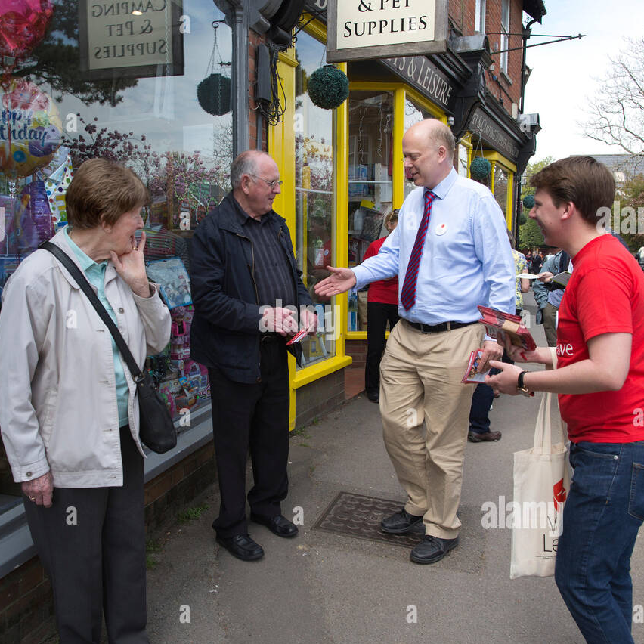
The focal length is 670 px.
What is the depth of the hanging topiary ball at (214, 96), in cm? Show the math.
Endpoints: (214, 73), (214, 115)
Actual size ≈ 30.8 cm
Size in the image = 115 - 73 = 42 px
Depth = focal length * actual size / size in the image = 670 * 30.8 / 42 = 491.3 cm
